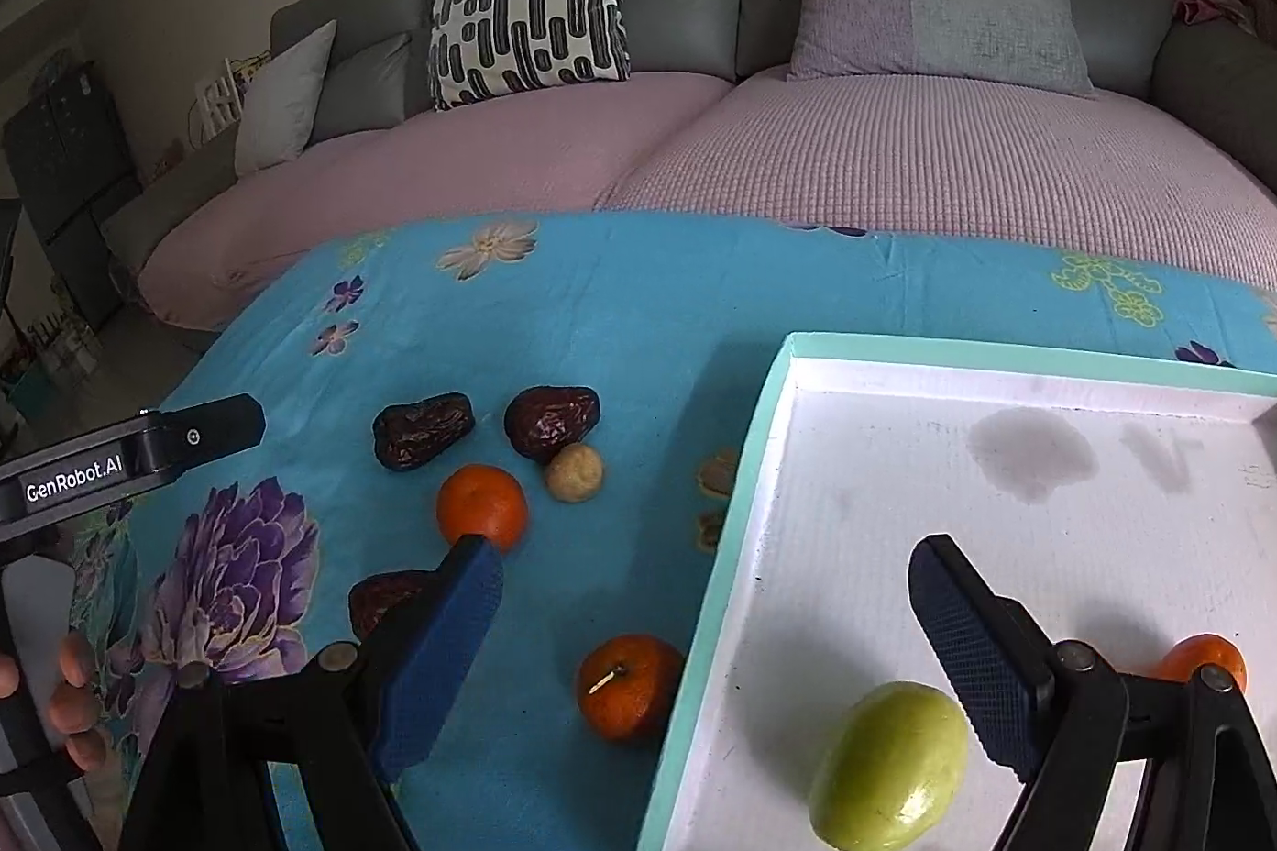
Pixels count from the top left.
As for the green fruit seen at [890, 768] and the teal-rimmed white tray, the farther away is the teal-rimmed white tray.
The width across the small brown fruit seen at [574, 473] works out to 2.7 centimetres.
The picture puts the small brown fruit seen at [574, 473] at a depth of 22.0 centimetres.
